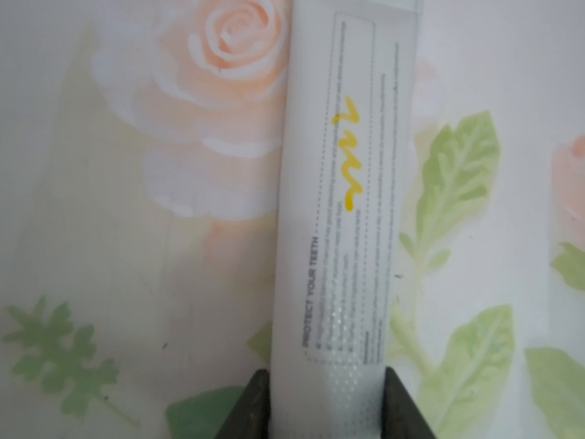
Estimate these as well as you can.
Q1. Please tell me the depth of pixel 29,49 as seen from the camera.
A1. ~4.1 inches

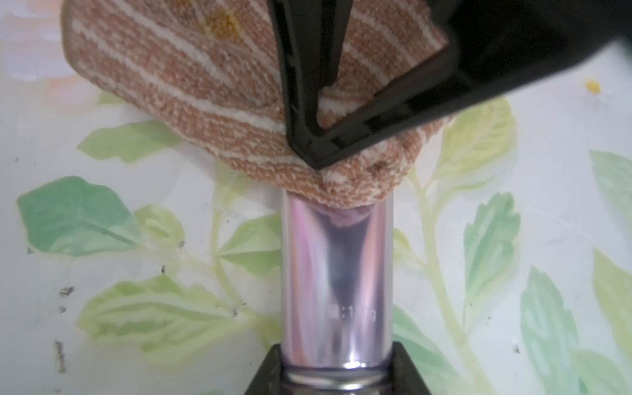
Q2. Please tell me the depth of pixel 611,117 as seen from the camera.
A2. ~4.7 inches

